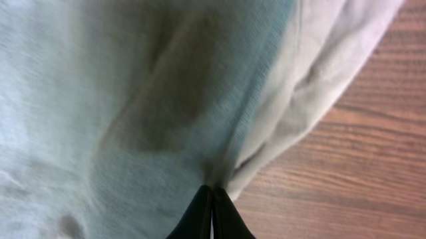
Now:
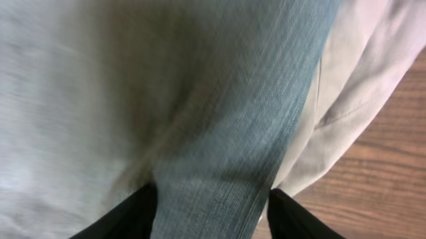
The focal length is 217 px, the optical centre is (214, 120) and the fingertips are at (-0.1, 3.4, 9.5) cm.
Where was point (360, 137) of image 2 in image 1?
[343, 99]
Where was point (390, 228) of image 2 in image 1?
[375, 193]
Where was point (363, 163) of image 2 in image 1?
[349, 128]
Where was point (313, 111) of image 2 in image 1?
[293, 68]
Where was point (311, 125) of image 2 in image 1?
[291, 82]
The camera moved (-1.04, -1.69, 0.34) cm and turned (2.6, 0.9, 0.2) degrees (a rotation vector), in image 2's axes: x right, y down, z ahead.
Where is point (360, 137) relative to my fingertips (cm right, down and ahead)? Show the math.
In image 1: (343, 99)
Lens distortion: small
With the camera's turn undone = (343, 99) rotated by (-2.6, -0.9, -0.2) degrees = (338, 109)
Parallax in y = 109 - 137 = -28 px
Pixels from centre = 109 - 120 = -11 px
Depth = (focal length · move down - pixels from centre · move ahead) / parallax = (217 · (-1.69) - (-11) · 0.34) / (-28) = (-366.73 - (-3.74)) / (-28) = -362.99 / (-28) = 13.0 cm
Right of the camera ≈ 8.9 cm
Down from the camera ≈ 1.1 cm
From the fingertips = (right, down, depth) - fingertips = (8.9, 1.1, 13.0) - (-0.1, 3.4, 9.5) = (9.0, -2.3, 3.5) cm
Between the fingers? no
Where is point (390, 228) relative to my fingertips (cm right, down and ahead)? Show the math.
In image 1: (375, 193)
Lens distortion: small
With the camera's turn undone = (375, 193) rotated by (-2.6, -0.9, -0.2) degrees = (373, 203)
Parallax in y = 203 - 228 = -25 px
Pixels from centre = 203 - 120 = 83 px
Depth = (focal length · move down - pixels from centre · move ahead) / parallax = (217 · (-1.69) - 83 · 0.34) / (-25) = (-366.73 - 28.22) / (-25) = -394.95 / (-25) = 15.8 cm
Right of the camera ≈ 13.0 cm
Down from the camera ≈ 8.0 cm
From the fingertips = (right, down, depth) - fingertips = (13.0, 8.0, 15.8) - (-0.1, 3.4, 9.5) = (13.1, 4.6, 6.3) cm
Between the fingers? no
